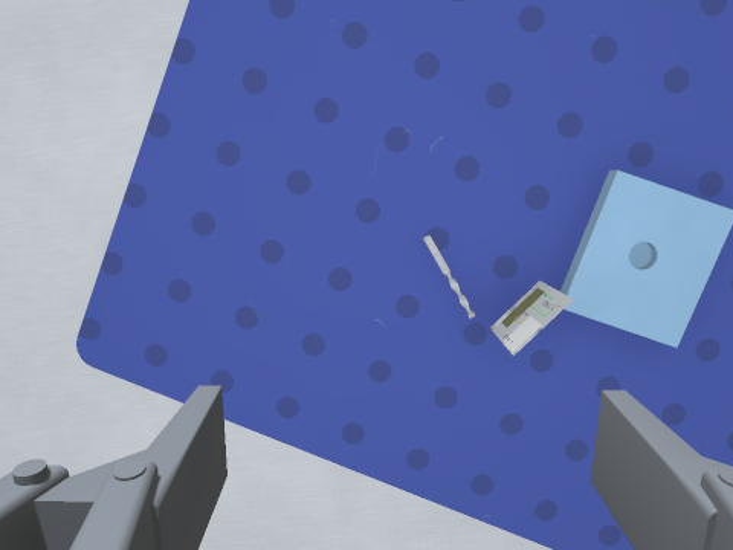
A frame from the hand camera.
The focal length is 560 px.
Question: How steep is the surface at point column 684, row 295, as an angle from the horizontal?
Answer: Roughly 0 degrees

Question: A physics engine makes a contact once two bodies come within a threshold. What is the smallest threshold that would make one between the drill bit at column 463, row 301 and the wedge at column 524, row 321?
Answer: Roughly 1.2 centimetres

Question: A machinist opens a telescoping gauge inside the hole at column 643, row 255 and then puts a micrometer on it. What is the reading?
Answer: Roughly 1.6 centimetres

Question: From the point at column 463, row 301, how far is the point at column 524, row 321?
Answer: Roughly 4.1 centimetres

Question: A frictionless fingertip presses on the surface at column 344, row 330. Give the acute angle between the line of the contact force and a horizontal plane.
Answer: Roughly 90 degrees

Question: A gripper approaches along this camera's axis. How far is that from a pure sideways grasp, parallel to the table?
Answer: Roughly 81 degrees

